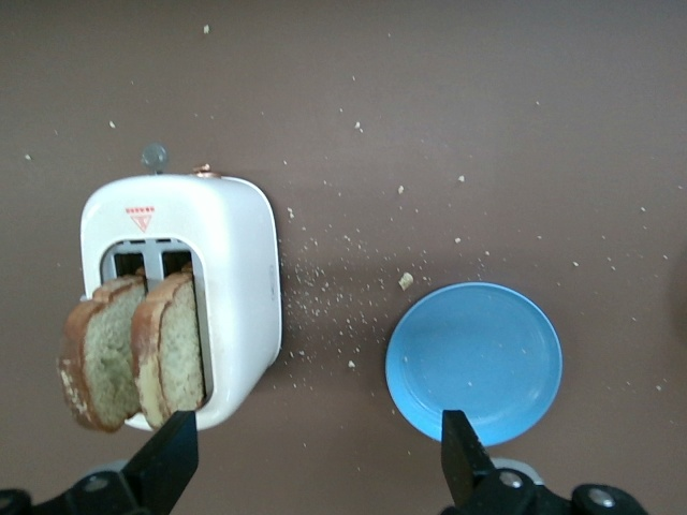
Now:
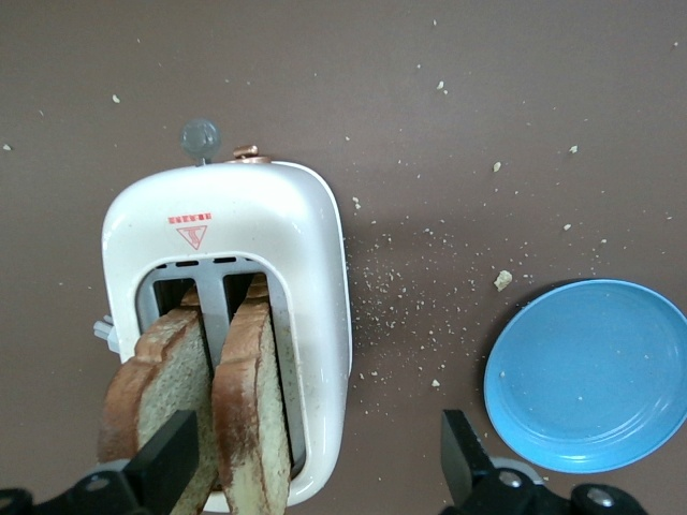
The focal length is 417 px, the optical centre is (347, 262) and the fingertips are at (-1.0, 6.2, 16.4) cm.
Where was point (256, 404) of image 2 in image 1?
[161, 327]
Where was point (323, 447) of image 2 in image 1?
[228, 385]
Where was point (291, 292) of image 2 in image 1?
[206, 265]
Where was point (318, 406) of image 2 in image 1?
[223, 350]
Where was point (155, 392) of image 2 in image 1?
[100, 320]
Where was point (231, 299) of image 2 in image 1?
[169, 270]
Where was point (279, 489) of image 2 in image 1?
[182, 398]
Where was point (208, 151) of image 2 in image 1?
[159, 165]
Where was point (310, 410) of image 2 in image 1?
[217, 353]
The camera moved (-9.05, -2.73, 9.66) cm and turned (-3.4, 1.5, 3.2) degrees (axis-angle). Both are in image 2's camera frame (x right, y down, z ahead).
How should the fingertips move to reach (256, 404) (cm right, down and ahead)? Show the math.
Same point in image 1: (161, 327)
Lens distortion: small
With the camera's turn undone = (161, 327) rotated by (3.4, -1.5, -3.2) degrees = (153, 313)
Parallax in x = 153 − 256 = -103 px
Pixels from centre = 153 − 347 = -194 px
Depth = (focal length × move right − pixels from centre × move ahead) / parallax = (417 × (-9.05) − (-194) × 9.66) / (-103) = (-3773.85 − (-1874.04)) / (-103) = -1899.81 / (-103) = 18.4 cm
Right of the camera = (x − centre x) × depth / focal length = (256 − 347) × 18.4 / 417 = -4.0 cm
Down from the camera = (y − centre y) × depth / focal length = (404 − 262) × 18.4 / 417 = 6.3 cm
Offset = (right, down, depth) − fingertips = (-4.0, 6.3, 18.4) − (-1.0, 6.2, 16.4) = (-3.0, 0.1, 2.0) cm
Between the fingers? no
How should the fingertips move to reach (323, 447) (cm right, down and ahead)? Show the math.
Same point in image 1: (228, 385)
Lens distortion: small
With the camera's turn undone = (228, 385) rotated by (3.4, -1.5, -3.2) degrees = (224, 366)
Parallax in x = 224 − 323 = -99 px
Pixels from centre = 224 − 347 = -123 px
Depth = (focal length × move right − pixels from centre × move ahead) / parallax = (417 × (-9.05) − (-123) × 9.66) / (-99) = (-3773.85 − (-1188.18)) / (-99) = -2585.67 / (-99) = 26.1 cm
Right of the camera = (x − centre x) × depth / focal length = (323 − 347) × 26.1 / 417 = -1.5 cm
Down from the camera = (y − centre y) × depth / focal length = (447 − 262) × 26.1 / 417 = 11.6 cm
Offset = (right, down, depth) − fingertips = (-1.5, 11.6, 26.1) − (-1.0, 6.2, 16.4) = (-0.5, 5.4, 9.7) cm
Between the fingers? no
